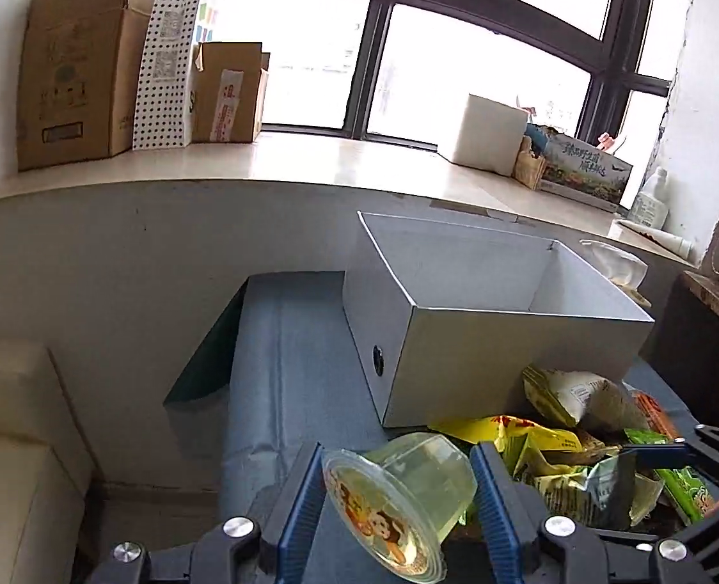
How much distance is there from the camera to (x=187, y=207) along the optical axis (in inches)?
18.69

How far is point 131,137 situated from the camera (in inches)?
24.79

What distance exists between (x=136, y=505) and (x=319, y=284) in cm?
73.3

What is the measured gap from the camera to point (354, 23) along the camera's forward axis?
858 mm

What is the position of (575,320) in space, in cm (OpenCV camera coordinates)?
(18.3, 2.0, 29.8)

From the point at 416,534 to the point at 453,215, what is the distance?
1.632 ft

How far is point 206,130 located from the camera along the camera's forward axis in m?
0.710

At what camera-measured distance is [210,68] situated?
645 millimetres

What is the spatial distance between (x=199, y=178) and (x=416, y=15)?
797 millimetres

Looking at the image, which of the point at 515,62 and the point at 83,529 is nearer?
the point at 83,529

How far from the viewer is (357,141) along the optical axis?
36.82 inches

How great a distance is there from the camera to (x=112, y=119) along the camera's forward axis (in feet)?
1.795

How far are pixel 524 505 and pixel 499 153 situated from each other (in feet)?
3.066

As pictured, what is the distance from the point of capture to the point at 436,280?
19.32 inches

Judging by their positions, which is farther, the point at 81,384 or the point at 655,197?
the point at 655,197

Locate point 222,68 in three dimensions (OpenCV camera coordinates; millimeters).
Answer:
(-274, -445, 651)

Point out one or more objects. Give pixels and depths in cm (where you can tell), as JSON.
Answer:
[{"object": "clear jelly cup", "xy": [401, 502]}, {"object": "blue table", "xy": [305, 368], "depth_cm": 37.3}]

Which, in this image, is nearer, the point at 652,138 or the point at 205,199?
the point at 205,199
